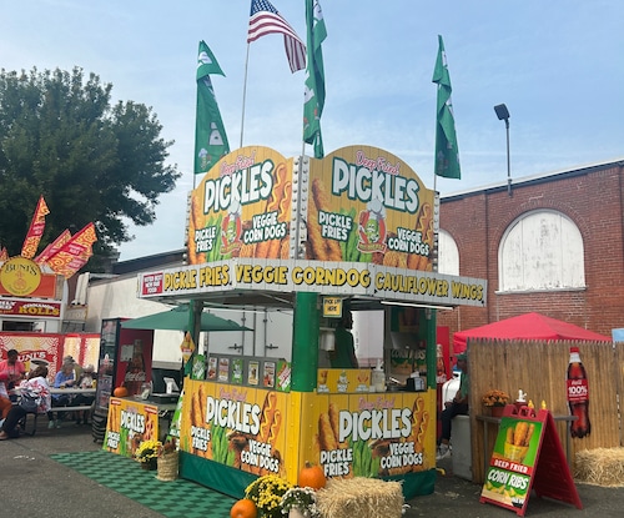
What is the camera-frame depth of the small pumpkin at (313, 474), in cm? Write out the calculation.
Edges: (298, 479), (326, 479)
True size across the view ≈ 29.3 cm
Apparent size = 326 - 298 = 28 px
Focal length ≈ 600 px
Depth = focal length * true size / apparent size = 600 * 29.3 / 28 = 627.9 cm
